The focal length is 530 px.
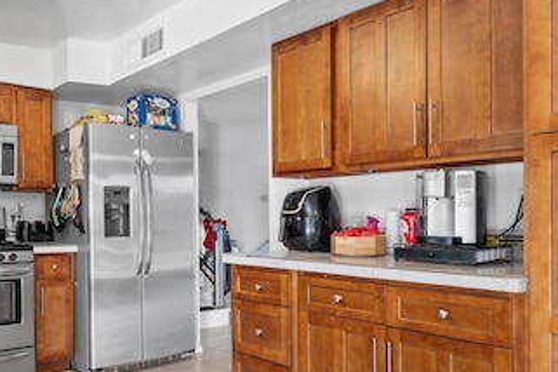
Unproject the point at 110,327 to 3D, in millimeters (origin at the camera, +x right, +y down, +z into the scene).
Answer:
(-1244, 1046, 3713)

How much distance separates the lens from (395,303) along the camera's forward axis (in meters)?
2.28

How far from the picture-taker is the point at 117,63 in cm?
394

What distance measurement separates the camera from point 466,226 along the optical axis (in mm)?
2541

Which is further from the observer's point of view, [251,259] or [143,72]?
[143,72]

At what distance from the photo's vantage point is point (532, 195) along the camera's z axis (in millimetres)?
1968

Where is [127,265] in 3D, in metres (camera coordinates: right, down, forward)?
(-1.14, 0.60, 3.84)

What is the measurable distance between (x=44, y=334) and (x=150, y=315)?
0.81 m

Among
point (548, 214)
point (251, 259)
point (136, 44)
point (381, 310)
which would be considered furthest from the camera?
point (136, 44)

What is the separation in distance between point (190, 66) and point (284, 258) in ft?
5.47

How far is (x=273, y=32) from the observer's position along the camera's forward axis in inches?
122

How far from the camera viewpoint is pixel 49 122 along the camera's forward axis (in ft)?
13.4

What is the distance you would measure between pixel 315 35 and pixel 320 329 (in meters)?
1.56

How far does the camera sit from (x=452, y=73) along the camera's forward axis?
2520mm

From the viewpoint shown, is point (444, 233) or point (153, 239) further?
point (153, 239)

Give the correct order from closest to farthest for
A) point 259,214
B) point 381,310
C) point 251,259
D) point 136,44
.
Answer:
point 381,310, point 251,259, point 136,44, point 259,214

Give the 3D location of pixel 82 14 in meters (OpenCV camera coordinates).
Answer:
(-1.31, -1.14, 3.43)

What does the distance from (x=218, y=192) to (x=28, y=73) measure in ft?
9.94

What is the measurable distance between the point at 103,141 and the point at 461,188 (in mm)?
2406

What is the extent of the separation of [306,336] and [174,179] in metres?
1.99

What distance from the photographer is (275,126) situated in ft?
10.6

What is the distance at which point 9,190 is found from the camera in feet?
13.3

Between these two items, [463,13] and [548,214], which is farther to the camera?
[463,13]
